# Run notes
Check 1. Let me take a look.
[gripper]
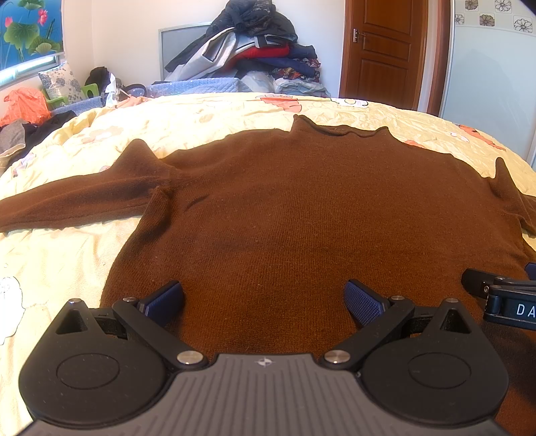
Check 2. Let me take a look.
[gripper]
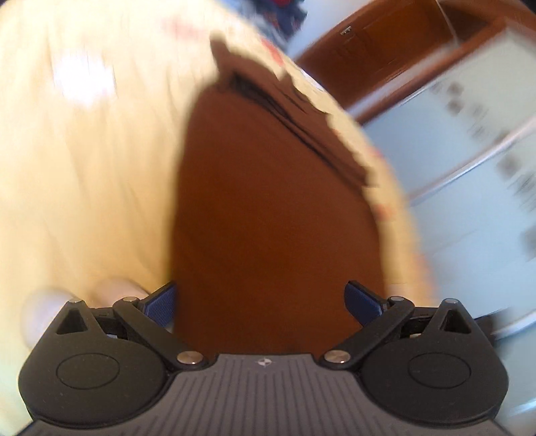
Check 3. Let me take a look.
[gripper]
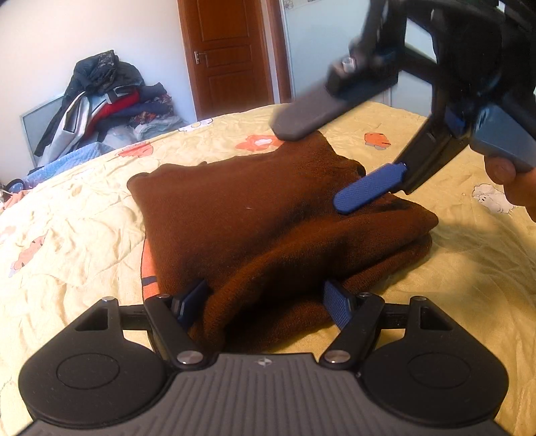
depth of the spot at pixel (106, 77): 1.38 m
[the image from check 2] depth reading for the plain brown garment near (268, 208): 0.24 m
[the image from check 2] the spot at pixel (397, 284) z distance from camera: 0.42 m
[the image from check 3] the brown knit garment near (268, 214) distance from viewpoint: 0.17 m
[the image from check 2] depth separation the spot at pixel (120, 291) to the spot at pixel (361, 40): 1.81 m
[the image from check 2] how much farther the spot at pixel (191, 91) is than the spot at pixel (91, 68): 0.09 m
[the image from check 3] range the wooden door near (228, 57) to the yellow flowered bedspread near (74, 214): 2.51 m
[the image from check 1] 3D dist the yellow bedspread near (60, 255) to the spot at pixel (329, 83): 2.49 m
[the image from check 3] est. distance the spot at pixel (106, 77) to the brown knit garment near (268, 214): 2.02 m
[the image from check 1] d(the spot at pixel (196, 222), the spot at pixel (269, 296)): 0.08 m
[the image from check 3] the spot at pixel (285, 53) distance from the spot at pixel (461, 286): 1.63 m
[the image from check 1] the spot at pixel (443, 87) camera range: 1.04 m
